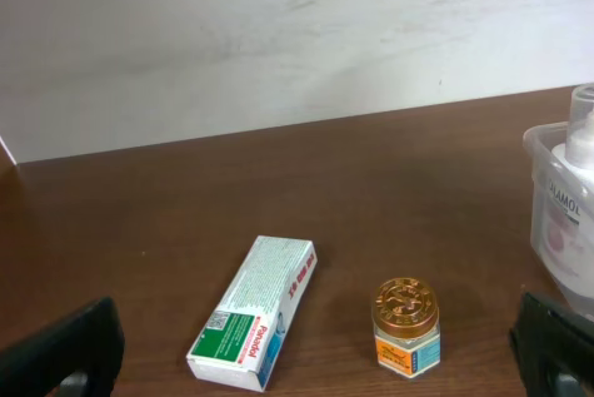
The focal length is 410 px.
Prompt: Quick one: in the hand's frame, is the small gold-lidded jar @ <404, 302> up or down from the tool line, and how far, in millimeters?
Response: 103 millimeters down

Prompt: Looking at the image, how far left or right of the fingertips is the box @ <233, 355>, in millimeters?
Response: 55 millimeters to the left

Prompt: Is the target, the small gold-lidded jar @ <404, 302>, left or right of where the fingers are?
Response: Right

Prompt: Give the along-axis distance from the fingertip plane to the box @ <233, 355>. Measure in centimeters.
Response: ~10.5 centimeters

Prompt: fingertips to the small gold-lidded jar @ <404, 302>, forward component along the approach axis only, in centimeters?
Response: ~11.2 centimeters

